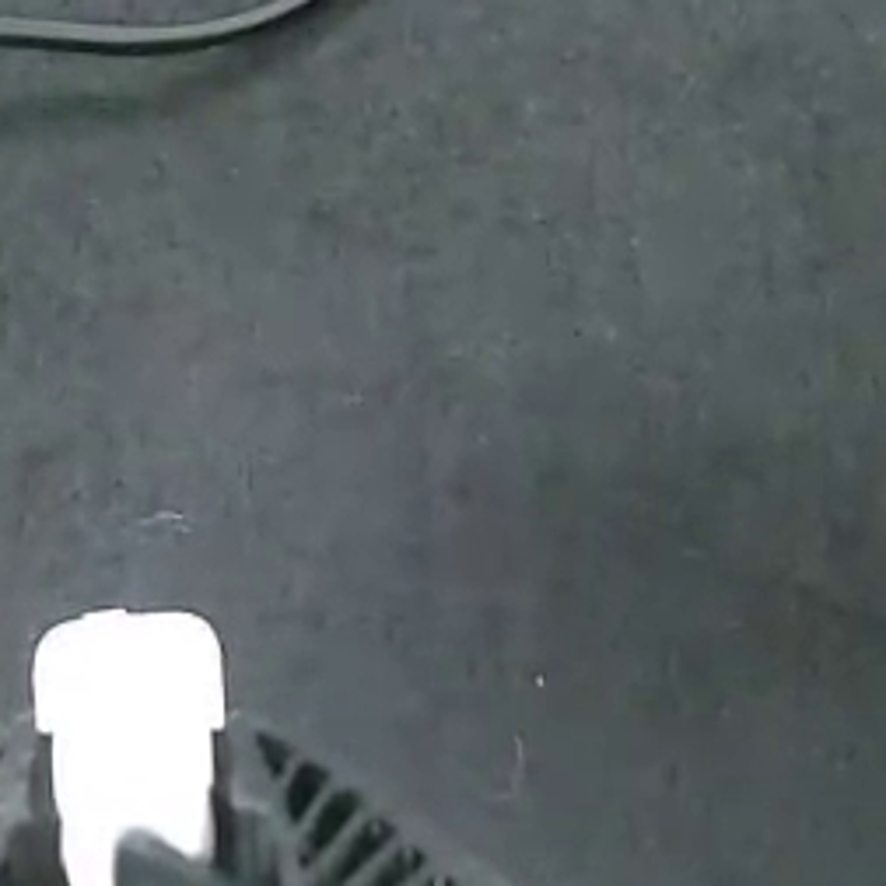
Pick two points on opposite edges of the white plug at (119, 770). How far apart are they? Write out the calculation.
Real span ≈ 1.2 cm
Edge pixels: (54, 770), (211, 770)
Span in pixels = 211 − 54 = 157 px
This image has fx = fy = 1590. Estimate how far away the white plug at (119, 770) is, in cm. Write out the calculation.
Depth = focal length × real span / span in pixels = 1590 × 1.2 / 157 = 12.2 cm
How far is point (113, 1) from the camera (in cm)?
22.7
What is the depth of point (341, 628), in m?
0.219
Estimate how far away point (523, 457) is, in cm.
22.4
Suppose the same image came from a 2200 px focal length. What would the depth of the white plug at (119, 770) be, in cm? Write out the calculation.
Depth = focal length × real span / span in pixels = 2200 × 1.2 / 157 = 16.8 cm
